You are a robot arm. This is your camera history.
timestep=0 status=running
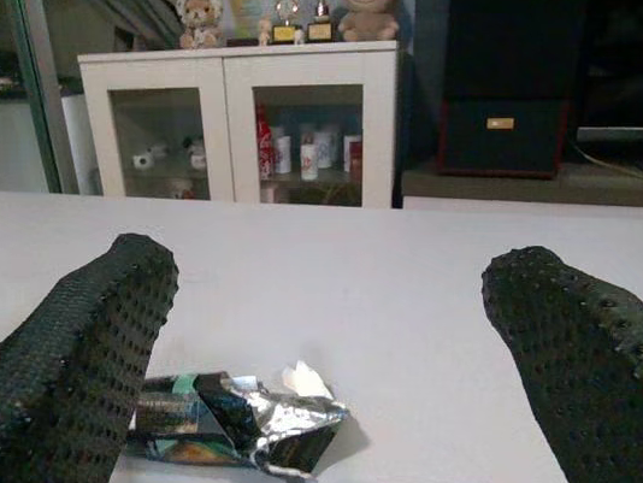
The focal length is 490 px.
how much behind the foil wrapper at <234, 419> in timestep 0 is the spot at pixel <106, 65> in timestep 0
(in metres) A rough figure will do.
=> 0.81 m
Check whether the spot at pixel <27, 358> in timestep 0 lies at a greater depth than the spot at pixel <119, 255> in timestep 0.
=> no
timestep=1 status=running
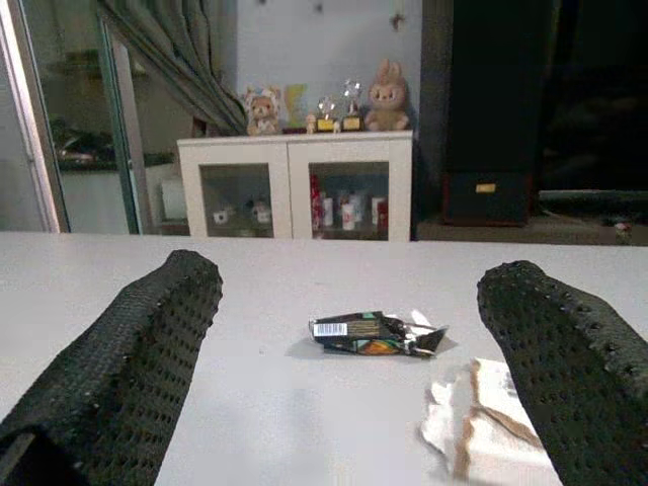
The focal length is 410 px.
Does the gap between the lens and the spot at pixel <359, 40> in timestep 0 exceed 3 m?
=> no
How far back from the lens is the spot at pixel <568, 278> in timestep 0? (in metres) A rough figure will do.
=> 0.08 m
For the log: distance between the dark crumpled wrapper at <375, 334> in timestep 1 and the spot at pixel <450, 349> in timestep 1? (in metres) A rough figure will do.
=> 0.07 m
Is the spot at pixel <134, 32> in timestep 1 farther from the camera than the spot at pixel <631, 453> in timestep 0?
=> yes
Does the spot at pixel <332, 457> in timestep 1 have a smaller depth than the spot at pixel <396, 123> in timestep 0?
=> yes
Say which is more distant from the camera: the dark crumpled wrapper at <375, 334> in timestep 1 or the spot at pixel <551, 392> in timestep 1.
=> the dark crumpled wrapper at <375, 334> in timestep 1
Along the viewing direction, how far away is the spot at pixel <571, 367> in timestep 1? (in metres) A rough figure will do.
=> 0.07 m
